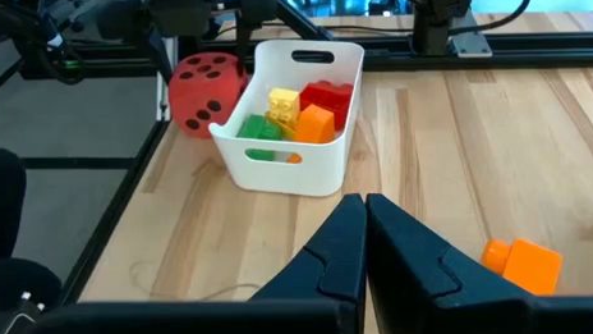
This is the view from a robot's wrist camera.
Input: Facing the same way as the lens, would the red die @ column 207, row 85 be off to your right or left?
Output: left
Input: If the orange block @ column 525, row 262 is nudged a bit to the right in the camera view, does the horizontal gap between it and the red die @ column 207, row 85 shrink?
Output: no
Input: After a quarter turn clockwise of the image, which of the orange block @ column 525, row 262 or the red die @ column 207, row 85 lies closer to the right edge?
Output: the red die
